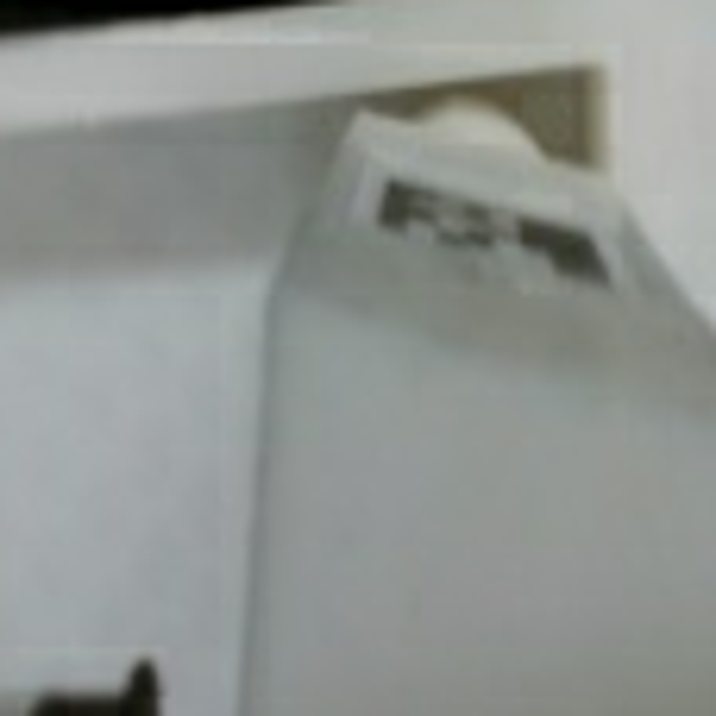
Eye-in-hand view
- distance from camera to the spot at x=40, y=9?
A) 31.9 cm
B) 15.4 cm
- B
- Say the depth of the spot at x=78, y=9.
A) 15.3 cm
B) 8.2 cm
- A
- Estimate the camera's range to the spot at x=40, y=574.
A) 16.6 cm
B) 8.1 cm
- A
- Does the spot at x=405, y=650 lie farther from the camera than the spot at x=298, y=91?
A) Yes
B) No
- B
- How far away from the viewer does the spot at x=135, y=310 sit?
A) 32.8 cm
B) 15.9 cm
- B
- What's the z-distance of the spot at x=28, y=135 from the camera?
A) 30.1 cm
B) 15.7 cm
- B
